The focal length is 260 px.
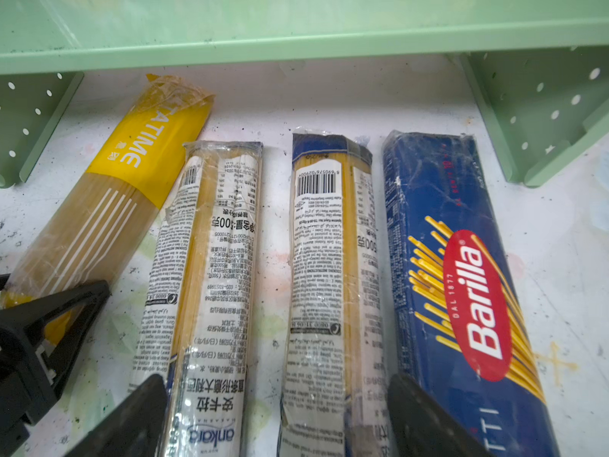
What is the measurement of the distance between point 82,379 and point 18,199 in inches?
7.95

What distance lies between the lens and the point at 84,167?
258mm

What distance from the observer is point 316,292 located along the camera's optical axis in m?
0.17

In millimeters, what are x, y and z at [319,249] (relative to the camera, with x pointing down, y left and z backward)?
(15, -9, -181)

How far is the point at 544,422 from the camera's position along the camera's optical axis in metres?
0.14

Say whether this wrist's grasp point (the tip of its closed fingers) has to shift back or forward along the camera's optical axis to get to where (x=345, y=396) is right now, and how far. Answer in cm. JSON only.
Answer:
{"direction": "forward", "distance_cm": 5.2}

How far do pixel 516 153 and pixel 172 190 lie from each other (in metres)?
0.31

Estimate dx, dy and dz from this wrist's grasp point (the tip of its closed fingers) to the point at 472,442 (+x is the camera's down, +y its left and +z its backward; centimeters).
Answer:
(-0.5, -5.3, 2.5)

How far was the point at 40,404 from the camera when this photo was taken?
131 mm

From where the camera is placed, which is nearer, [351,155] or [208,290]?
[208,290]

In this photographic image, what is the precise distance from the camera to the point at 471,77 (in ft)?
1.01

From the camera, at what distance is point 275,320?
19.4cm

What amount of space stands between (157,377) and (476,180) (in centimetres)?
22.8

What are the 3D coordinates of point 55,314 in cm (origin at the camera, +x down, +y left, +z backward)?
(5.0, 15.7, -14.2)

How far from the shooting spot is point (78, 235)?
0.18 metres

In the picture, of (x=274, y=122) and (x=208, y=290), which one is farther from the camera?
(x=274, y=122)

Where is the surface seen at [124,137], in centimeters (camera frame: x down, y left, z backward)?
(-8.3, 17.5, -23.4)

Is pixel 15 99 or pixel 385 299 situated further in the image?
pixel 15 99

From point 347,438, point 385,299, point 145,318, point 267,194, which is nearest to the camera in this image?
point 347,438

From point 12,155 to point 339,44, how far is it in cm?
34.8

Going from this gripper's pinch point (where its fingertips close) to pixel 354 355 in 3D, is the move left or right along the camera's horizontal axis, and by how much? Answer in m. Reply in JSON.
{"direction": "right", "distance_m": 0.040}

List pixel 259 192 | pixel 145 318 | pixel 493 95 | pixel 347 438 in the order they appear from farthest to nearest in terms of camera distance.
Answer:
pixel 493 95, pixel 259 192, pixel 145 318, pixel 347 438

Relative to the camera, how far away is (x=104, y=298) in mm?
190

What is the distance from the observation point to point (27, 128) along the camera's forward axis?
261mm

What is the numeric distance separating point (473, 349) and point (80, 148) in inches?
15.65

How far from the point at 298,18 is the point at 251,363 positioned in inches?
7.92

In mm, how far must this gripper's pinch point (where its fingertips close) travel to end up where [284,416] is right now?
76
